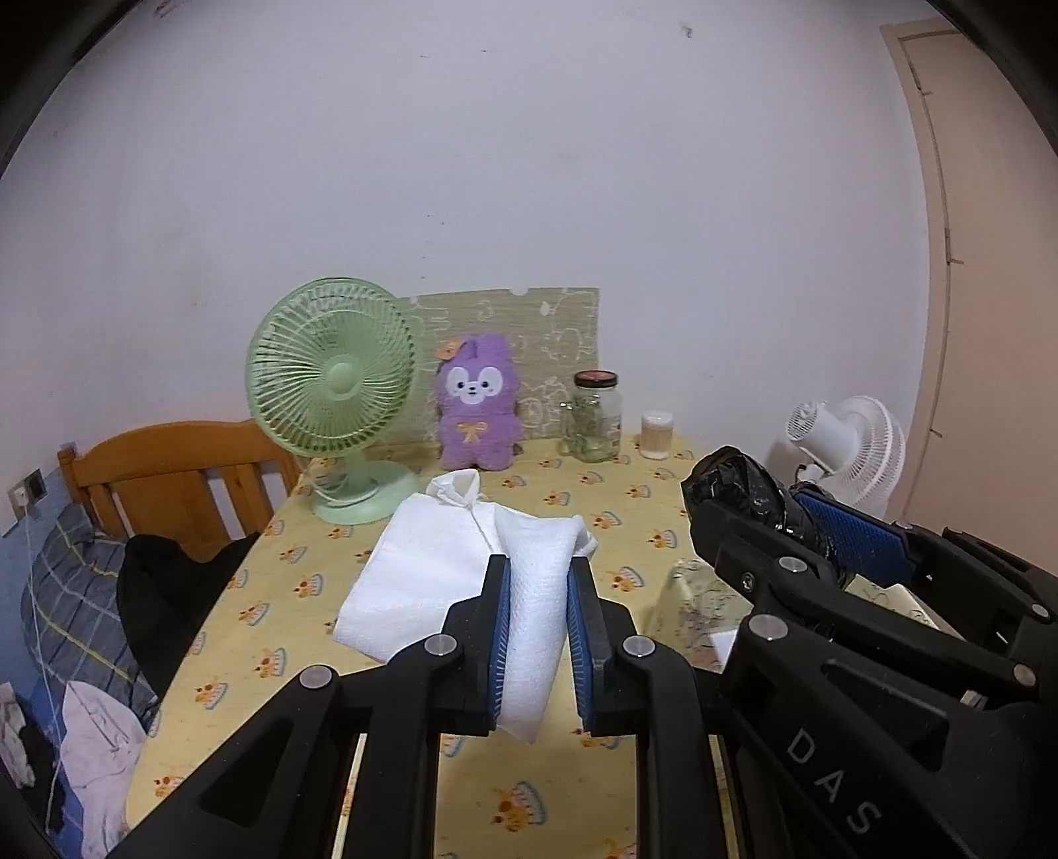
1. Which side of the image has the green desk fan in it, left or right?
Left
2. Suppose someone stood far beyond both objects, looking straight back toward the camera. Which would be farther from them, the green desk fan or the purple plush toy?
The green desk fan
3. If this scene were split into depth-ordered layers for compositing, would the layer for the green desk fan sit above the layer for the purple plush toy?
Yes
